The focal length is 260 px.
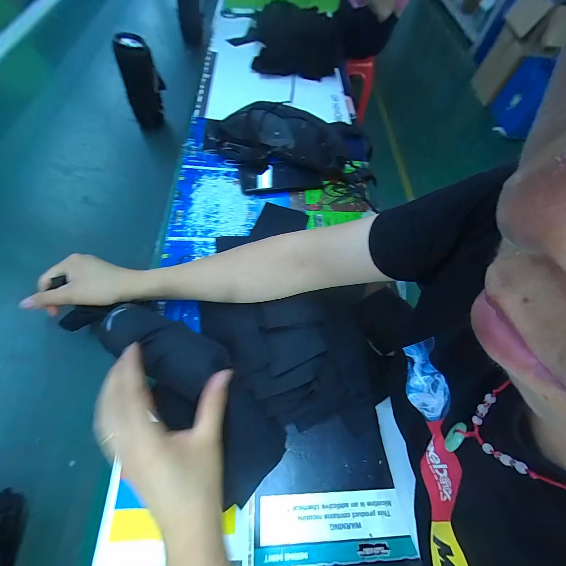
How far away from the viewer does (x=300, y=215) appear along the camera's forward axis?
0.488 metres

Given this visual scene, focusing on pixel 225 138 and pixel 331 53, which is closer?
pixel 225 138

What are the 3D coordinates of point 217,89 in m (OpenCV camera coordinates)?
(-0.174, -0.512, 0.700)

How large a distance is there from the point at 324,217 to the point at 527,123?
6.422ft

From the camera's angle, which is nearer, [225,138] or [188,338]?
[188,338]

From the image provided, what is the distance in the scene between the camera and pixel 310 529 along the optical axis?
0.938 feet

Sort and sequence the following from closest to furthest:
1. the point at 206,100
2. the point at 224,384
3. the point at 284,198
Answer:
the point at 224,384 → the point at 284,198 → the point at 206,100

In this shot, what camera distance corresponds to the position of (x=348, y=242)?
0.289 meters

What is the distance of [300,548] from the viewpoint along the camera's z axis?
0.913 feet

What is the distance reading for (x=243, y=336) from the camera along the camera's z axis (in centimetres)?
33.5

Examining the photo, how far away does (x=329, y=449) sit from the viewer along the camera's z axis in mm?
320

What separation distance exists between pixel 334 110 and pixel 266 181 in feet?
0.845

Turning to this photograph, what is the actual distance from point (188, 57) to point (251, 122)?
34.3 centimetres

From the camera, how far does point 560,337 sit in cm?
6.2

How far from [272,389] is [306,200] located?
0.347 metres

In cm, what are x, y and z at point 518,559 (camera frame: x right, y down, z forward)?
(12.1, 14.2, 13.5)

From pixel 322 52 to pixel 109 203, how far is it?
2.265 ft

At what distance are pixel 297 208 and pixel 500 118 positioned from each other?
6.134 ft

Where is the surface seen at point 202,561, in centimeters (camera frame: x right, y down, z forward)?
(-5.8, 20.1, 19.1)

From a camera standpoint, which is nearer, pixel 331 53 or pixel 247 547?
pixel 247 547

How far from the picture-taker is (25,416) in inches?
12.83

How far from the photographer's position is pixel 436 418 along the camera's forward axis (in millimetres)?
223

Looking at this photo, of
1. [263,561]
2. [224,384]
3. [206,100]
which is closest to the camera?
[224,384]
